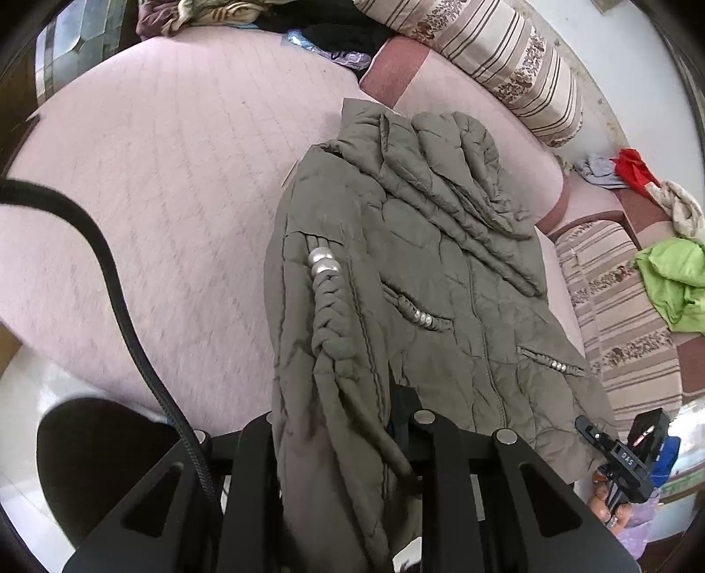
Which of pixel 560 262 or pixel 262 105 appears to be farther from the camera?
pixel 560 262

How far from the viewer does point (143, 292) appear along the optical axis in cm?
15.1

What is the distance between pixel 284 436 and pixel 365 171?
25.8cm

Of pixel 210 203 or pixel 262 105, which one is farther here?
pixel 262 105

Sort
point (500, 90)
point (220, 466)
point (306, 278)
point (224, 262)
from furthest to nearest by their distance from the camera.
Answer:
point (500, 90) → point (224, 262) → point (306, 278) → point (220, 466)

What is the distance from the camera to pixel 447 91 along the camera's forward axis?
524 millimetres

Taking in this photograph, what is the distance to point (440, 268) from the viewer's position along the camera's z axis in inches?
10.33

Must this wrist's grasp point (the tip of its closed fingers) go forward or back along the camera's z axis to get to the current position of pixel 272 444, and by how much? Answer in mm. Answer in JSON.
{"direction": "back", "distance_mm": 62}

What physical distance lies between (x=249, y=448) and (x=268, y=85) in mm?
496

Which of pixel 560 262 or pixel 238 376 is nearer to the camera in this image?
pixel 238 376

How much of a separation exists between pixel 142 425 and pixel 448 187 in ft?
1.206

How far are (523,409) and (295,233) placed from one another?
0.889ft

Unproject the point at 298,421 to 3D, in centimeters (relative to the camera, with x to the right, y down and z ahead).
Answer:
(-1.5, 3.6, 7.0)

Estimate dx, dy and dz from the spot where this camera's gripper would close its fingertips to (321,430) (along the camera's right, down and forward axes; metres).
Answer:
(-0.008, 0.004, -0.061)

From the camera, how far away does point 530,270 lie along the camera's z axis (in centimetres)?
34.1

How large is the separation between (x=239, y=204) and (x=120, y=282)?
4.93 inches

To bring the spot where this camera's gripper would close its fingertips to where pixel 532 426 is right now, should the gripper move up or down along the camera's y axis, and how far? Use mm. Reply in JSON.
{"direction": "down", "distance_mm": 102}

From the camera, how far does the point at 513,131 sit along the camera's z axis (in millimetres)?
582

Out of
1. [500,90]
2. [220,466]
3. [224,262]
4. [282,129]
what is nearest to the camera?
[220,466]

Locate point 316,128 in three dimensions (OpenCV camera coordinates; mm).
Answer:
(-52, -244, 341)

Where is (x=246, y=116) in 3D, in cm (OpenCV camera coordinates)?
(-13.8, -23.4, 28.1)

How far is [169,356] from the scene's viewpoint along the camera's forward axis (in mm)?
147

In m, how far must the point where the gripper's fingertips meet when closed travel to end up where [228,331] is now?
0.097

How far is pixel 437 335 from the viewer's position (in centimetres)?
22.2

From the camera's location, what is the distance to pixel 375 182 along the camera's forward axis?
0.263 metres

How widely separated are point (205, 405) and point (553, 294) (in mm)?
740

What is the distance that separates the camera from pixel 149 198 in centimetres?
17.5
